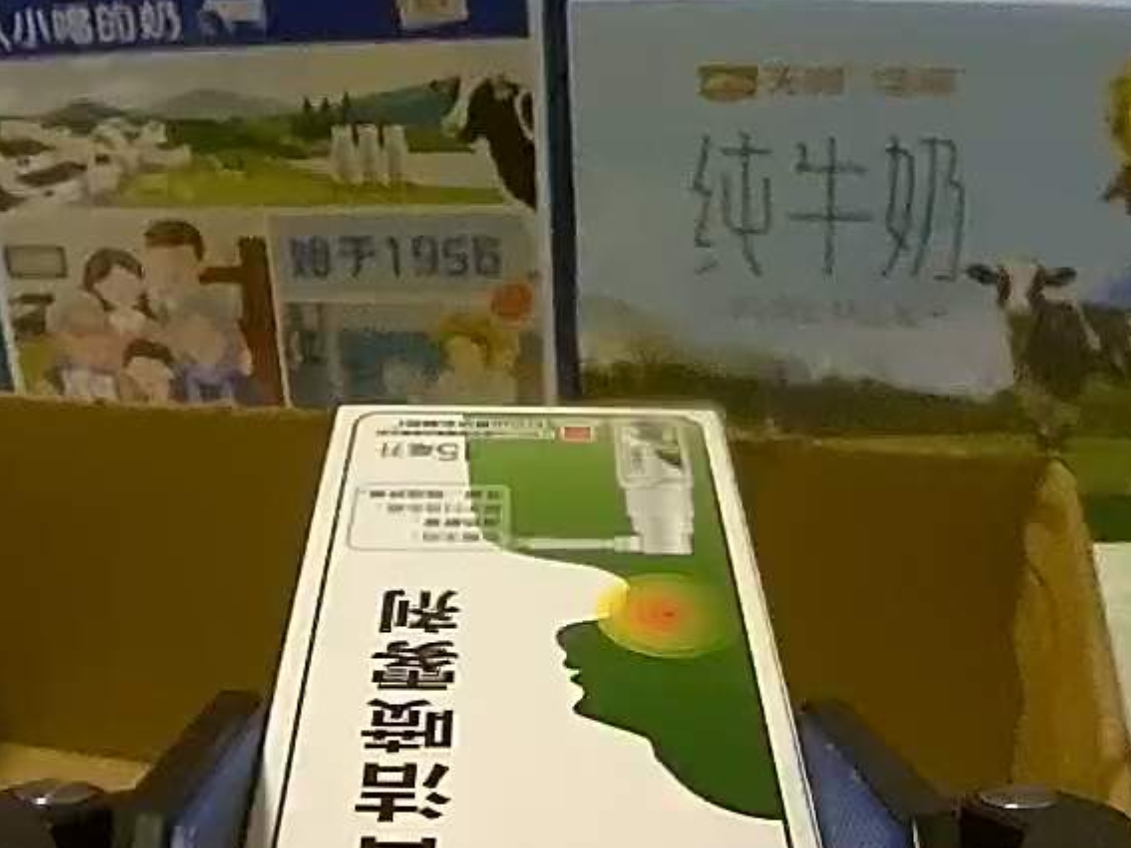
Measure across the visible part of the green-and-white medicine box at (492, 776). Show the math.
True size ≈ 4.5 cm
Edges: (262, 776), (802, 776)
Size in the image = 802 - 262 = 540 px
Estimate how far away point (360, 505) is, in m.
0.151
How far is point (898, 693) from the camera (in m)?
0.366
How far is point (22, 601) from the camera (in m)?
0.421
